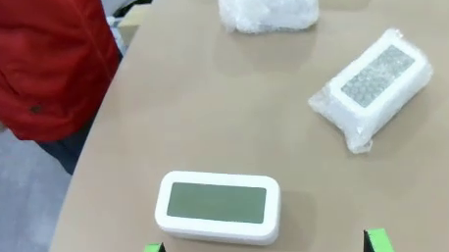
[request] Quick one: depth of the bubble wrap at 373,88? Write numbers in words.
[reply] Four hundred nineteen millimetres
[request] How wide is the bubble wrap at 373,88 where the fingers would close on it? Write numbers in words.
[reply] Eighty-five millimetres
